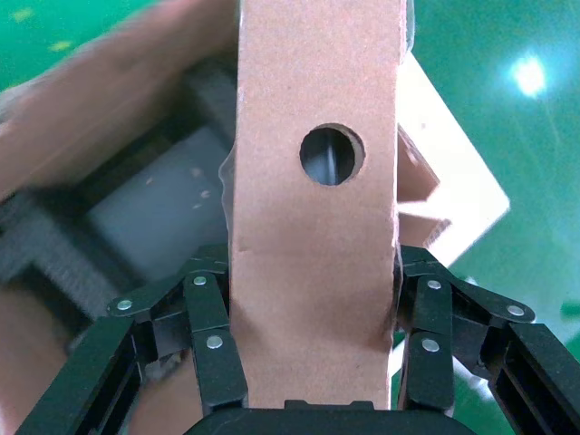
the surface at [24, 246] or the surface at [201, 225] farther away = the surface at [201, 225]
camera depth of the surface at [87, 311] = 42.3 cm
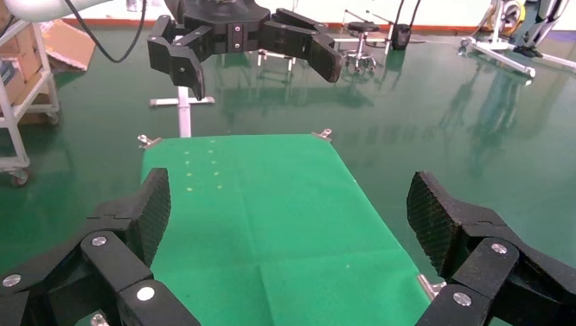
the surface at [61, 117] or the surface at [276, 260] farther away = the surface at [61, 117]
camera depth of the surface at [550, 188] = 215.0 cm
